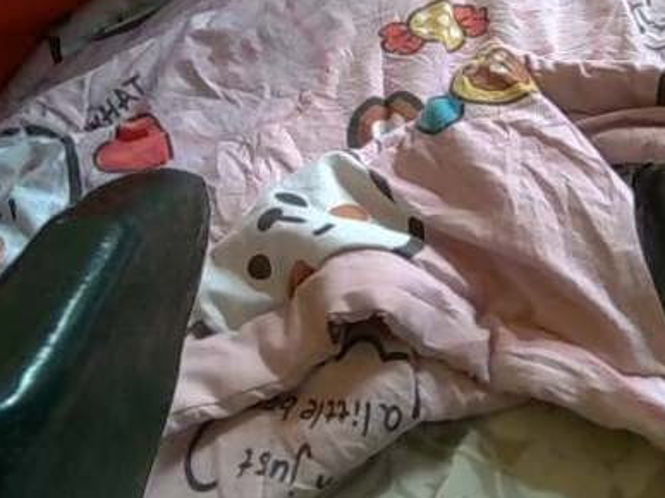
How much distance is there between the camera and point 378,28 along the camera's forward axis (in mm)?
642

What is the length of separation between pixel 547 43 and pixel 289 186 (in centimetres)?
27.4

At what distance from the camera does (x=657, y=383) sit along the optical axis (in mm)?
347

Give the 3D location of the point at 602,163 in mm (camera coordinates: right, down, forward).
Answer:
(166, -52, 407)

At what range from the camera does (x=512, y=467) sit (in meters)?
0.380

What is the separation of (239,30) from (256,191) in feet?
0.619

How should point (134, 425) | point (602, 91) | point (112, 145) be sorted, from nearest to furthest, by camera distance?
point (134, 425), point (602, 91), point (112, 145)

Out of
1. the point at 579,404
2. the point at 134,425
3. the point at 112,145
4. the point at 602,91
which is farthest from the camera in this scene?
the point at 112,145

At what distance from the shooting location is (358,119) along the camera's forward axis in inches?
22.88

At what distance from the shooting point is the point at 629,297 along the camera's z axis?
36.6cm

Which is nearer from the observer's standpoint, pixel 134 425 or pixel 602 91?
pixel 134 425

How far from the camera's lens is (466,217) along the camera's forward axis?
423 millimetres

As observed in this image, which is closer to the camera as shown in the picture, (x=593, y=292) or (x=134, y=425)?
(x=134, y=425)

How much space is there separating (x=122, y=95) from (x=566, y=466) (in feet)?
1.582

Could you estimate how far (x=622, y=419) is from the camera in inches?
13.48

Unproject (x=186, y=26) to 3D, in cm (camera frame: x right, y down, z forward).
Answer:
(-13.7, -20.9, 64.5)

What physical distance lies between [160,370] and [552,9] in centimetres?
61.8

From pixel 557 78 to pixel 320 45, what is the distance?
255 millimetres

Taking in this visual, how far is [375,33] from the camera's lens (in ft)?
2.100

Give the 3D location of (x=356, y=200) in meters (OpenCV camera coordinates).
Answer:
(0.016, -0.034, 0.474)

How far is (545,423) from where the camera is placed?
15.19 inches

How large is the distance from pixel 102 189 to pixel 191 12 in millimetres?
678

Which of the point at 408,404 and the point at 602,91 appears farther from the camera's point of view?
the point at 602,91
